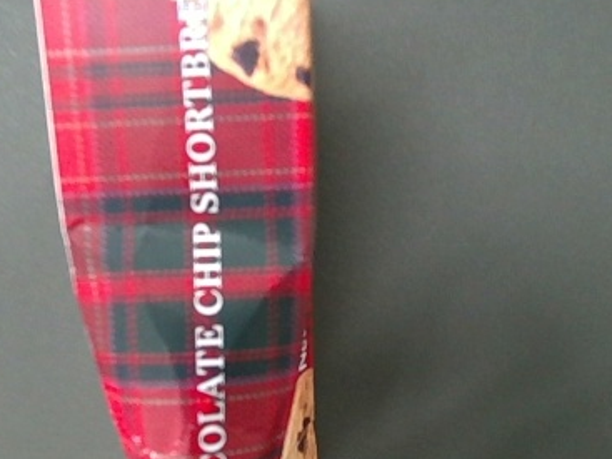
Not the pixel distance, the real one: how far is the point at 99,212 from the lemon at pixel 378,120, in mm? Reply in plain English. This photo doesn't show any lemon.
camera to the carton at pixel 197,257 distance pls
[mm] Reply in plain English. The carton at pixel 197,257 sits about 83 millimetres away.
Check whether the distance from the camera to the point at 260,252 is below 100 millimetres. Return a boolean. true
